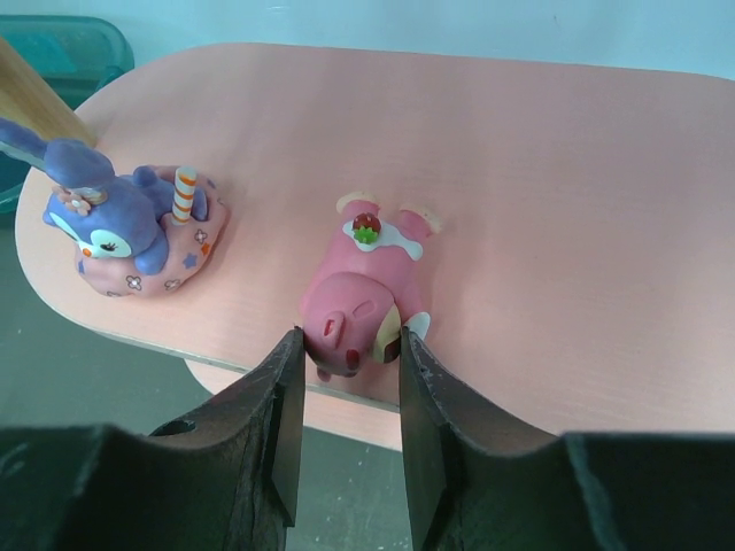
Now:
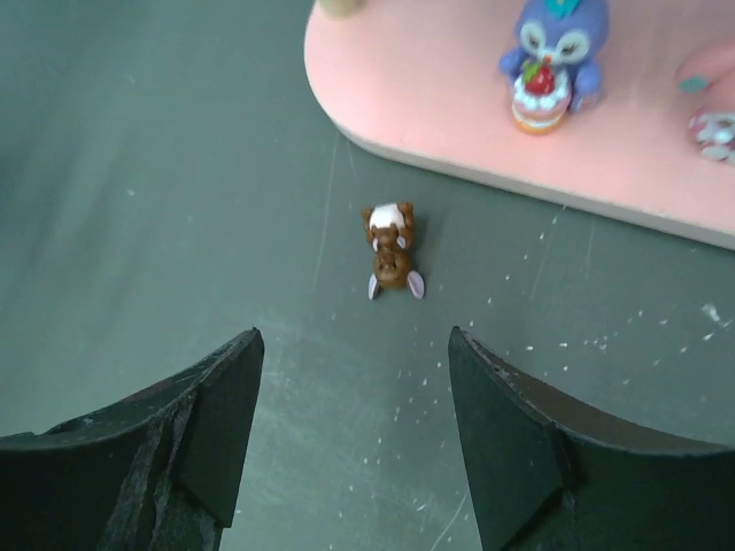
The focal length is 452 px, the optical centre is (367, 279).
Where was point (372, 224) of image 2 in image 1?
hidden
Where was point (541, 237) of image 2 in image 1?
[358, 462]
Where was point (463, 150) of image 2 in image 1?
hidden
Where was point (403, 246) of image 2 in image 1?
hidden
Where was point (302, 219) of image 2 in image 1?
hidden
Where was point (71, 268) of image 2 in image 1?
out of view
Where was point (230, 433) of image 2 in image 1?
on the gripper
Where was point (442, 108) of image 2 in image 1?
hidden
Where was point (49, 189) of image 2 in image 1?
out of view
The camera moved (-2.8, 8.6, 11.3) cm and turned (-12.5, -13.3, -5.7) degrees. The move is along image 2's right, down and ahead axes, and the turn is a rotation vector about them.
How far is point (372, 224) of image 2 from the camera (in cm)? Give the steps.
Same point in image 1: hidden, so can't triangulate
Estimated depth: about 24.0 cm
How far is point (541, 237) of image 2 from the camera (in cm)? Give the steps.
Same point in image 1: (358, 462)
Lens distortion: small
Corrected for the turn = (358, 462) rotated by (12.5, 13.3, 5.7) degrees = (449, 360)
Parallax in y = 360 - 237 = 123 px
Pixels from centre = 360 - 279 = 81 px
Depth = (focal length * move down - pixels from centre * move ahead) / parallax = (452 * 8.6 - 81 * 11.3) / 123 = (3887.2 - 915.3) / 123 = 2971.9 / 123 = 24.2 cm
